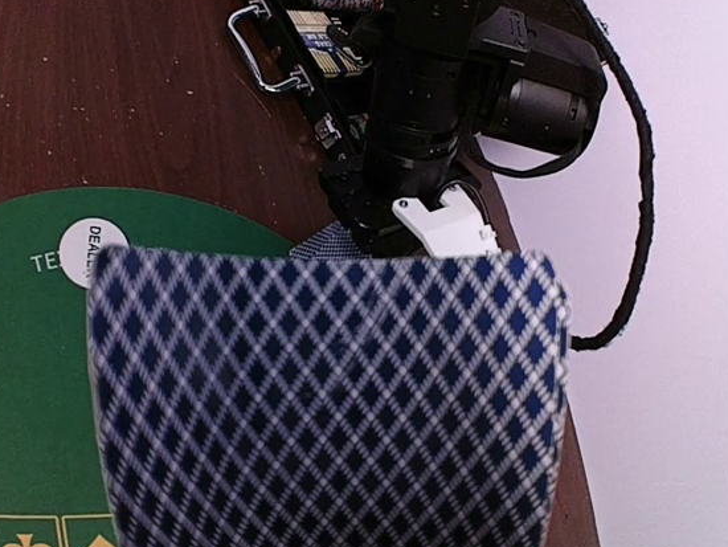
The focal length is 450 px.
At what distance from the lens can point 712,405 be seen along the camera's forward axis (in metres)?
0.424

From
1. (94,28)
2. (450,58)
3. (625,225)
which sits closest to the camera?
(450,58)

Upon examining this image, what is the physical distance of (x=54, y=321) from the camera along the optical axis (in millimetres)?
222

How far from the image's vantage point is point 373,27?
0.207 meters

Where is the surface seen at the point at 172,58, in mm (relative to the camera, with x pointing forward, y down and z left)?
(330, -183, 162)

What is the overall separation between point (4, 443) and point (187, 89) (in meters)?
0.295

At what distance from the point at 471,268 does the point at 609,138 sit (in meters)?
0.551

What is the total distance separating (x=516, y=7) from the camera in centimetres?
46.8

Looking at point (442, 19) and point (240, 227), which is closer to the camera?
point (442, 19)

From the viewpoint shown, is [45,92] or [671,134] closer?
[45,92]

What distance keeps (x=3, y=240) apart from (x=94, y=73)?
152mm

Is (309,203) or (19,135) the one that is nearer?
(19,135)

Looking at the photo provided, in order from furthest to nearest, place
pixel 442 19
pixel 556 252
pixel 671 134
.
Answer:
pixel 556 252
pixel 671 134
pixel 442 19

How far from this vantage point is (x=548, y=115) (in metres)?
0.217

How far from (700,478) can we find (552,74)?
55.5 cm

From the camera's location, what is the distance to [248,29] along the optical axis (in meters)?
0.391

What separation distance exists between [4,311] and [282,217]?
0.221 meters

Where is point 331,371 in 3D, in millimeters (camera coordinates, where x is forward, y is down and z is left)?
(49, 11, 4)

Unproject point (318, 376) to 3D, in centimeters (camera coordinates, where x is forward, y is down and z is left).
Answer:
(4.9, 1.2, 0.5)

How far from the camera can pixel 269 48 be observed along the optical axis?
0.401 meters

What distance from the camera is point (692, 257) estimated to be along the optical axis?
43.2 cm

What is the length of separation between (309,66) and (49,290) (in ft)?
0.961

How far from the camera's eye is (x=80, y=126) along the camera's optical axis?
263 millimetres
